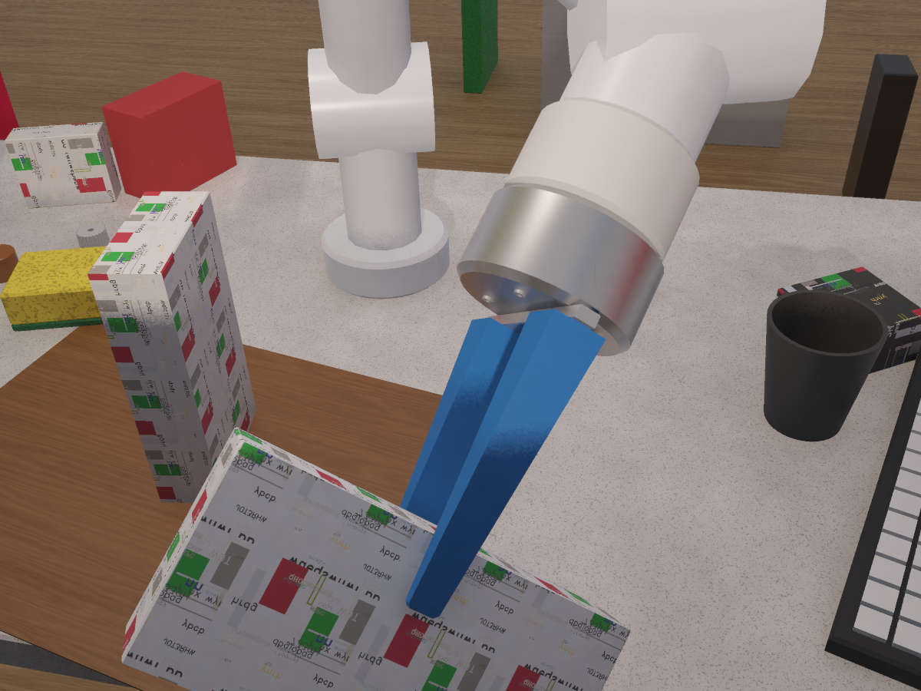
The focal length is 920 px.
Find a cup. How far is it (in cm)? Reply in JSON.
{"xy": [813, 377], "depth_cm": 56.6}
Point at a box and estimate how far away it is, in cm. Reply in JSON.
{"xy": [64, 164], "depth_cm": 87.7}
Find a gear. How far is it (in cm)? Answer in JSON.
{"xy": [92, 236], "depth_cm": 82.4}
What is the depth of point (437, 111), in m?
3.437
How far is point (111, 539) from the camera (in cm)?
55.4
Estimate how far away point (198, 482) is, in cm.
56.3
